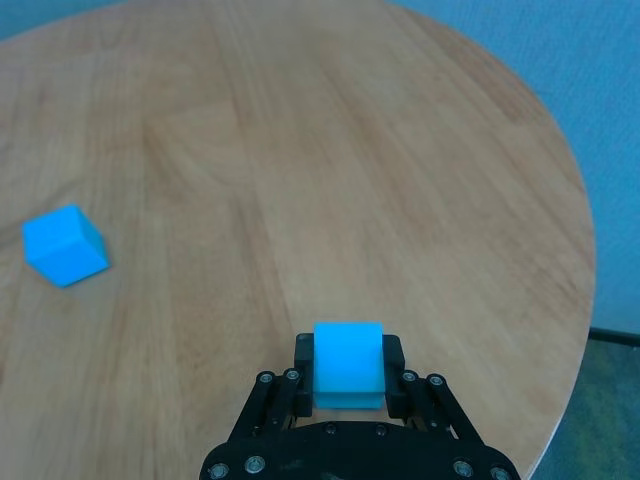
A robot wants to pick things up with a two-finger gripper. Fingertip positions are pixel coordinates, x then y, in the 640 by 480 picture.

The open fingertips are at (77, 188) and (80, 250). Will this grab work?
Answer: No

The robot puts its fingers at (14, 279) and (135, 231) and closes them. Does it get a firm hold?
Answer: Yes

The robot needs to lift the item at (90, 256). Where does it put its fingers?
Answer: [[31, 275], [119, 236]]

